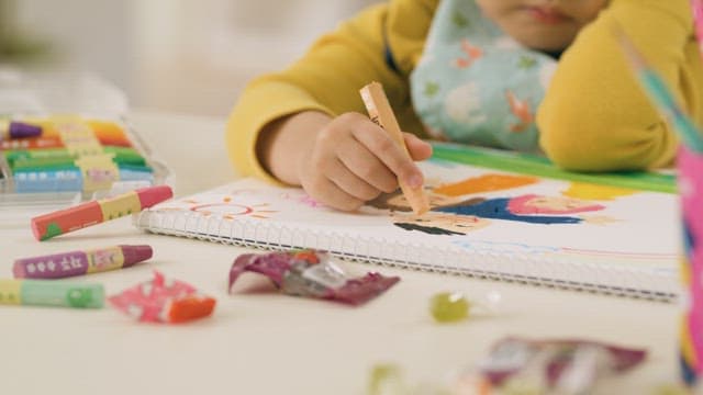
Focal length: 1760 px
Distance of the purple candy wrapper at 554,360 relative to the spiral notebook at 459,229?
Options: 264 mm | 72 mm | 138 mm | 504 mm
264 mm
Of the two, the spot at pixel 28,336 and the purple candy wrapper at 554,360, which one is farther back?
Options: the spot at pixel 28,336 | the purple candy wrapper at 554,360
the spot at pixel 28,336
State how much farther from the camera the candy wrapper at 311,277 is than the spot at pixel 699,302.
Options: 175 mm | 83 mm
175 mm
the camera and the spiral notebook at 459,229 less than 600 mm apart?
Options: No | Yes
No
